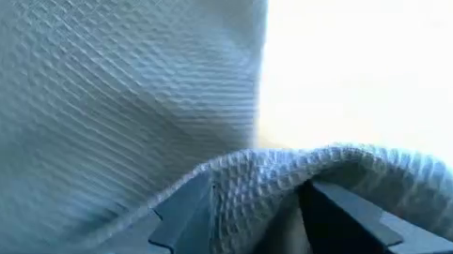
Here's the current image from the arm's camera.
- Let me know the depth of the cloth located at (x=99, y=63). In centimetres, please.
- 11.4 centimeters.
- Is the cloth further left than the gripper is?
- Yes.
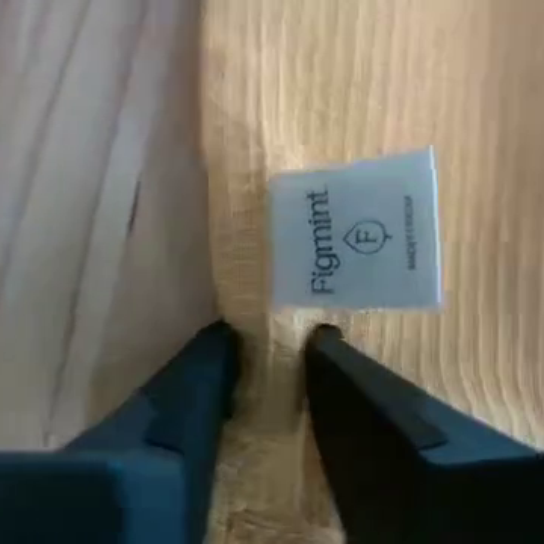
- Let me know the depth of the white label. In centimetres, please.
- 10.1 centimeters.
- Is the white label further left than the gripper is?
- No.
